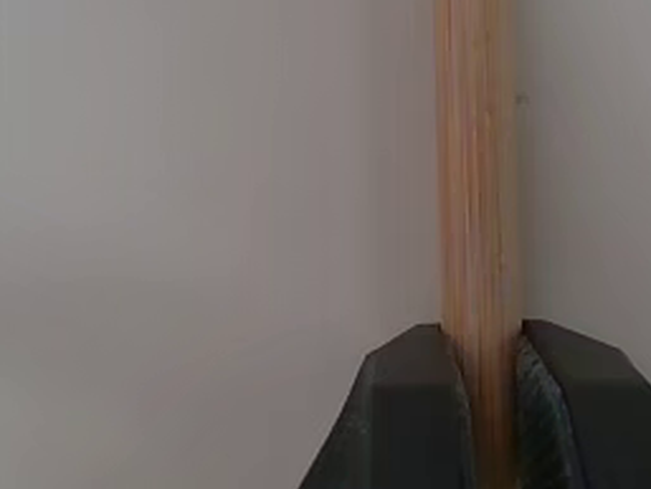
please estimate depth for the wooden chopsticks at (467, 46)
9.8 cm
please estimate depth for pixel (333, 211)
10.5 cm
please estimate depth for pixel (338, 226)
10.5 cm
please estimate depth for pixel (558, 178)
9.8 cm
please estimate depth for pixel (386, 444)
7.3 cm
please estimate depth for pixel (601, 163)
9.7 cm
